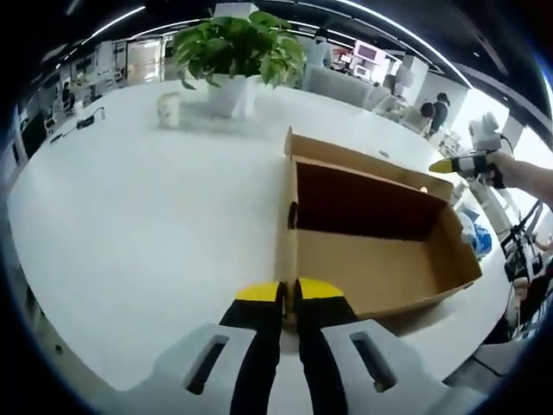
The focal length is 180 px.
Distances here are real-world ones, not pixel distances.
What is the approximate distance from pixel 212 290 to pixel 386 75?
2956 mm

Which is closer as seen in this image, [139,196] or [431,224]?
[139,196]

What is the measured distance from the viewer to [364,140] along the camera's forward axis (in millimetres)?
533

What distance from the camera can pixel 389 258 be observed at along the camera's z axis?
225 mm

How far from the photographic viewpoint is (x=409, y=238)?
0.259 metres

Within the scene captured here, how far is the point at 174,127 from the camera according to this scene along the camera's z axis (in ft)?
1.250

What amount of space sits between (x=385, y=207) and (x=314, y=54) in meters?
2.664

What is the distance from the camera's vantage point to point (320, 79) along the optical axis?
3.005ft

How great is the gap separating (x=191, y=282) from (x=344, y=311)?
16.7cm

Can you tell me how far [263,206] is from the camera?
0.866 feet

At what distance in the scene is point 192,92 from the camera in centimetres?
60.9

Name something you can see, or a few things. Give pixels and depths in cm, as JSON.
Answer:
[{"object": "open cardboard shoe box", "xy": [371, 259], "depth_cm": 21.9}, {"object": "white desk", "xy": [130, 216], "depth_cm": 19.7}]

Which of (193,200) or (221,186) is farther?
(221,186)

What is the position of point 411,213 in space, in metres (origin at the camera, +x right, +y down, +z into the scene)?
(0.201, 0.020, 0.240)

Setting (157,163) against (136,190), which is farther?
(157,163)

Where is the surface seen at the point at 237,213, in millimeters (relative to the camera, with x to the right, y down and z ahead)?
(-65, 19, 245)

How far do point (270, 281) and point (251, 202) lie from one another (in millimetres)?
118

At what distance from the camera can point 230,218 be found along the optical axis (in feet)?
0.780
